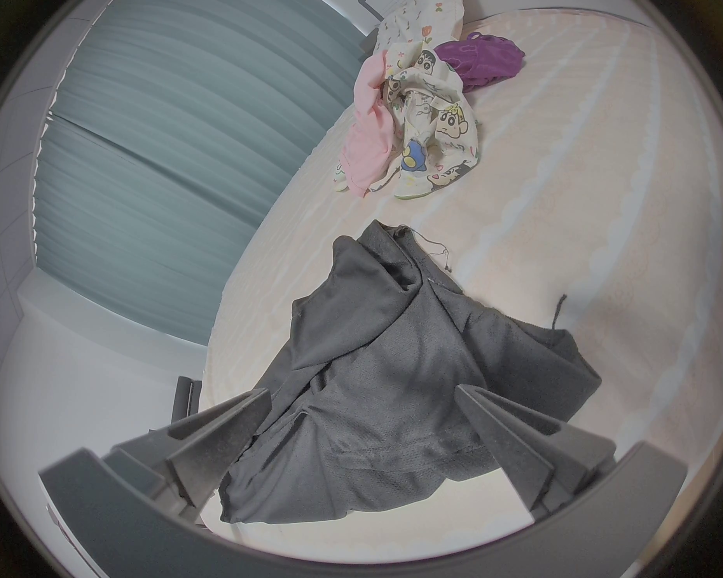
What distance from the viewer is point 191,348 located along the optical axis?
1.871 metres

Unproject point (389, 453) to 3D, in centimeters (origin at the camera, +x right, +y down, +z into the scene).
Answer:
(1.9, 10.8, 10.9)

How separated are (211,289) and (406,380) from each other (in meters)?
2.115

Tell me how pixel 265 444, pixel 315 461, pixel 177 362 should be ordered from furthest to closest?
pixel 177 362 > pixel 265 444 > pixel 315 461

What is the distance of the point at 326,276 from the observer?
0.284 m

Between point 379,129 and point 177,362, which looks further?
point 177,362

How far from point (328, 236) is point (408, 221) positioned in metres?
0.165

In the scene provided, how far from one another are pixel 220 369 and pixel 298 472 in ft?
1.992

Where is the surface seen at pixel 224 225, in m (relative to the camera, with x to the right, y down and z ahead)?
(-1.076, -0.504, 1.362)

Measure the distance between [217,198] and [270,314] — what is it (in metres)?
1.403

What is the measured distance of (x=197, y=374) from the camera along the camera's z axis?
1756mm

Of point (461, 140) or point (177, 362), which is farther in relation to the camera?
point (177, 362)

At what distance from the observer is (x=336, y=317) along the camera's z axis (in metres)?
0.203

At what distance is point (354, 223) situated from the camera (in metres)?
0.290

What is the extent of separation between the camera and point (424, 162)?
0.629 feet

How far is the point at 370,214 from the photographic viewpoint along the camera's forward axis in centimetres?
26.8

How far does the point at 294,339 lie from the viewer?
9.36 inches

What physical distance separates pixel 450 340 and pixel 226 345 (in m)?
0.761

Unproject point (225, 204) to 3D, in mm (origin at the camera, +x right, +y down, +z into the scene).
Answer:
(-1021, -642, 1267)

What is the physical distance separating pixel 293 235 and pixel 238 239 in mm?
1316

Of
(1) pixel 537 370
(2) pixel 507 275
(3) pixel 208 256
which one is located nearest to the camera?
(1) pixel 537 370

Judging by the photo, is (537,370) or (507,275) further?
(507,275)

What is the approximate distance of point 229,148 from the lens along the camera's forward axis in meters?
1.041
